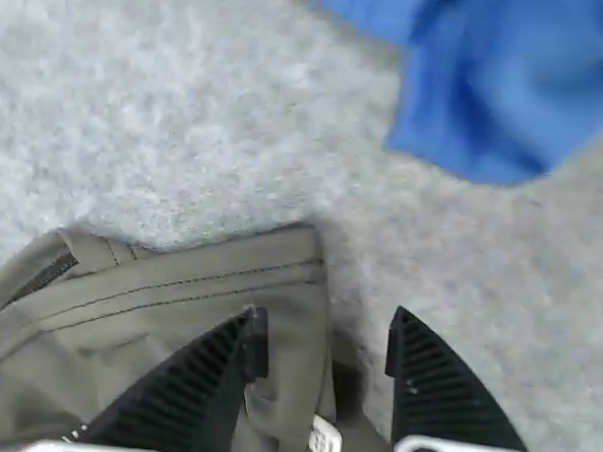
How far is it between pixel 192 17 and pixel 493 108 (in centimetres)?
8.4

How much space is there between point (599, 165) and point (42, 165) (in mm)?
179

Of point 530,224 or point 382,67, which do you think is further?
point 530,224

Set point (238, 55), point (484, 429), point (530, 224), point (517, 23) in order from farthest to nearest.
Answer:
point (530, 224) > point (238, 55) > point (517, 23) > point (484, 429)

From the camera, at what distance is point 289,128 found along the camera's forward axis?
5.68 inches

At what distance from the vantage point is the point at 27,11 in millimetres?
130

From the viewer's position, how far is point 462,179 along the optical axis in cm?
15.0

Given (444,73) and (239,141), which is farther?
(239,141)

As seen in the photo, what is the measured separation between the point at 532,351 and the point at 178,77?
0.167m

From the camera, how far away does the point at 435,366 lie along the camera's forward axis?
0.101 meters

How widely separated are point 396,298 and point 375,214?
0.038 metres

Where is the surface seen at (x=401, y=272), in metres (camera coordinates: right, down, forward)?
(0.036, 0.017, 0.170)

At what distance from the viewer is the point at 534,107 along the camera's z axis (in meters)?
0.116

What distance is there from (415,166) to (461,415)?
0.082m

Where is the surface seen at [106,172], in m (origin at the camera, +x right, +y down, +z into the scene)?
(-0.066, -0.018, 0.154)

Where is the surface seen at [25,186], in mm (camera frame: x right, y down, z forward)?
(-96, -14, 159)

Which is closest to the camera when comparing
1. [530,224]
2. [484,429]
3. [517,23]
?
[484,429]

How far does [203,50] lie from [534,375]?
17.8 centimetres

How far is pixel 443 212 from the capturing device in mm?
157

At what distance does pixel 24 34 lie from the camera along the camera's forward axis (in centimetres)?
13.3

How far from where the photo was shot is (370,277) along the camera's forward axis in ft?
0.565

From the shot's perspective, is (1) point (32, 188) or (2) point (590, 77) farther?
(1) point (32, 188)

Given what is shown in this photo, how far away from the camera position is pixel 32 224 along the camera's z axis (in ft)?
0.547
